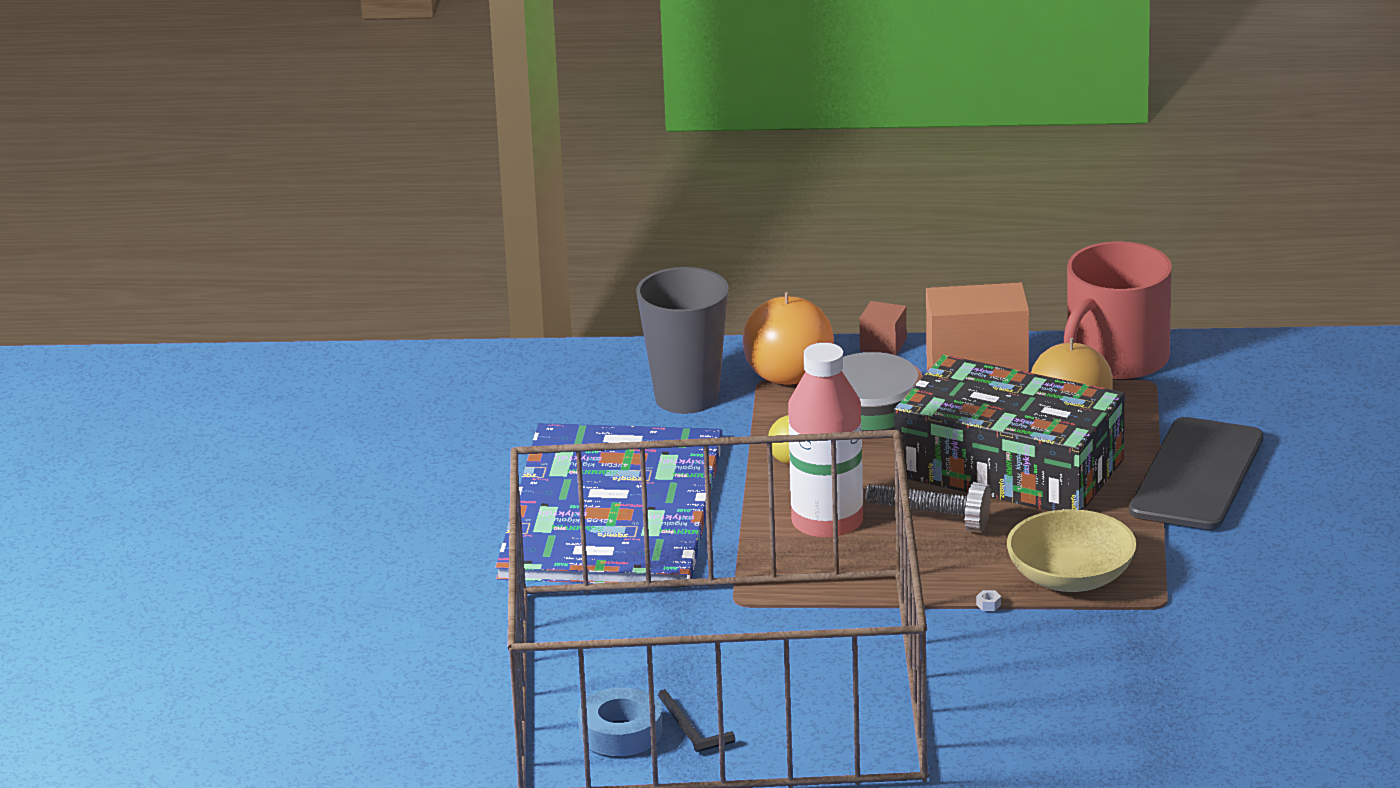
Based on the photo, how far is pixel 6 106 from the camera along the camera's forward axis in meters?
5.869

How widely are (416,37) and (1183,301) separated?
1257 mm

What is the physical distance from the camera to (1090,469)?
3469 mm

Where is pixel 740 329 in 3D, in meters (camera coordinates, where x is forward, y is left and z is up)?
(5.273, -0.048, 0.077)

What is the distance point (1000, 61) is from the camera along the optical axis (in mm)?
5665

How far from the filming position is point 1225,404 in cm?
361.6

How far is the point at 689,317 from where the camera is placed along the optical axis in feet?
11.734

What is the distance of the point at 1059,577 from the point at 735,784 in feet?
1.102

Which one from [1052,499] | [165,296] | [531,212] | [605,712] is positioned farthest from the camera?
[165,296]

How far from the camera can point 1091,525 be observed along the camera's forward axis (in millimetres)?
3418

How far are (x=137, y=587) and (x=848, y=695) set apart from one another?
22.62 inches

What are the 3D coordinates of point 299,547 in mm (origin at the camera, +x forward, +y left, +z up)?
(3474, 314, -121)

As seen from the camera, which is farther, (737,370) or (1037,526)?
(737,370)

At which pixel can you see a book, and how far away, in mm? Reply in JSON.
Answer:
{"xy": [612, 505], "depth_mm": 3490}

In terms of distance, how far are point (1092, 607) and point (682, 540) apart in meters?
0.326

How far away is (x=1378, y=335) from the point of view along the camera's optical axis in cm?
370.6

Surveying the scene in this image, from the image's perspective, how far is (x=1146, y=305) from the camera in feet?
11.886

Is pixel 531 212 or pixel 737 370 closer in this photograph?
pixel 737 370
